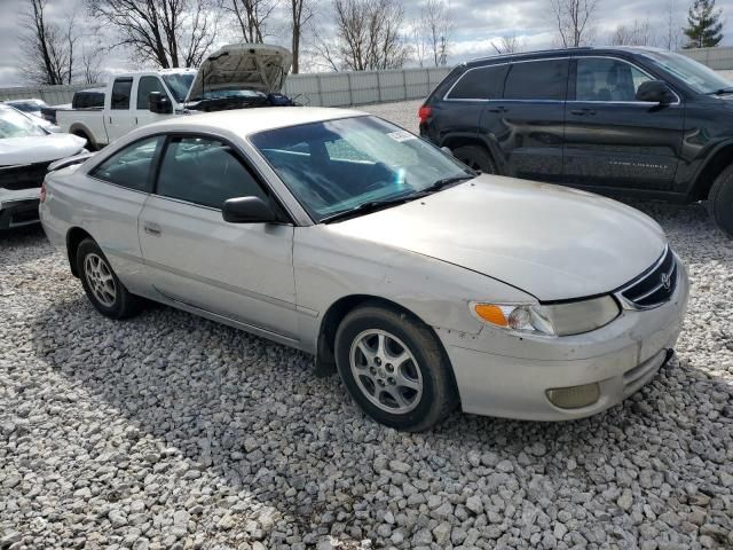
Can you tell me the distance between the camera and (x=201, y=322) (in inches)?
182

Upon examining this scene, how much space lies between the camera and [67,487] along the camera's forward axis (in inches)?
116

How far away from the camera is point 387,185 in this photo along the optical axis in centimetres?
359

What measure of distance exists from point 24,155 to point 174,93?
10.4 ft

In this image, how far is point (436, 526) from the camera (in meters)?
2.53

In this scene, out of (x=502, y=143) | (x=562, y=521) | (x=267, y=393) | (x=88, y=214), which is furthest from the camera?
(x=502, y=143)

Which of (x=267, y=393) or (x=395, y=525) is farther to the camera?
(x=267, y=393)

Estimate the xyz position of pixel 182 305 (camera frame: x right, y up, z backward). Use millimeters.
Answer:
(-1210, -200, -4078)

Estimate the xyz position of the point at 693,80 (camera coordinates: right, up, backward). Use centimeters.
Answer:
(312, 185, -591)

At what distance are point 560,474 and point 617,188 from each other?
4.18m

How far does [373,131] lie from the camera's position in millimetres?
4102

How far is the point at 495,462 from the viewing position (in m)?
2.87

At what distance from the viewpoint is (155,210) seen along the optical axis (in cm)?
397

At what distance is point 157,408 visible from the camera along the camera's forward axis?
355 cm

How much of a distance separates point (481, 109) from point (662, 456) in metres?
5.00

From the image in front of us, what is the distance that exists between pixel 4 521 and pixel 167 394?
3.60 ft

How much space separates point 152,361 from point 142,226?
896 mm

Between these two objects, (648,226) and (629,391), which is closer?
(629,391)

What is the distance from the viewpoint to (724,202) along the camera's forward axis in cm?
562

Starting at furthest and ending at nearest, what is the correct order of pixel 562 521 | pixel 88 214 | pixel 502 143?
pixel 502 143 → pixel 88 214 → pixel 562 521

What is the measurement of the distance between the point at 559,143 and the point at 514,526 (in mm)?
4850

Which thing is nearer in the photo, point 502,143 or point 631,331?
point 631,331

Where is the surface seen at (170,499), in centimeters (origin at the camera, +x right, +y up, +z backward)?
(-89, -102, -281)
